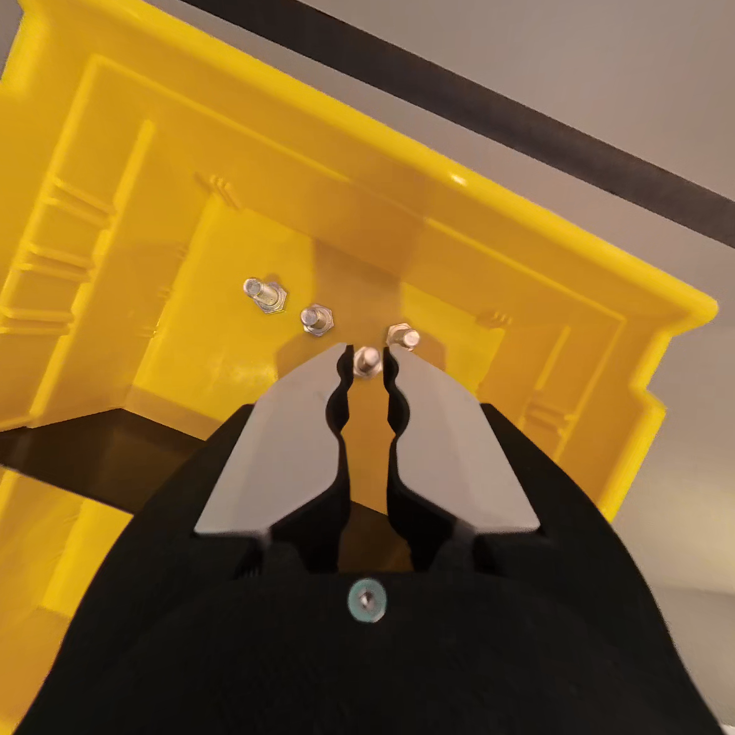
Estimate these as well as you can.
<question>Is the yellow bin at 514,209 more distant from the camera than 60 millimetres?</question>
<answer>yes</answer>
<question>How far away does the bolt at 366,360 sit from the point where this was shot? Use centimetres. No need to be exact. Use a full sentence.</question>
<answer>From where the picture was taken, the bolt at 366,360 is about 17 centimetres away.</answer>
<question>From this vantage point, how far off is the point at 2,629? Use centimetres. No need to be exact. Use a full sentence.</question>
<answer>The range from the camera to the point at 2,629 is 18 centimetres.</answer>
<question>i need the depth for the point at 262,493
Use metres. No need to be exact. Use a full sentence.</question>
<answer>From where the picture was taken, the point at 262,493 is about 0.07 metres away.</answer>
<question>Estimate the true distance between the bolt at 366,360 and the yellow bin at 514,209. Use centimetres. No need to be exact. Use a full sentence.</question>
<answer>The distance from the bolt at 366,360 to the yellow bin at 514,209 is 10 centimetres.</answer>
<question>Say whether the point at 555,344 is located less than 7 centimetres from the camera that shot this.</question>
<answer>no</answer>
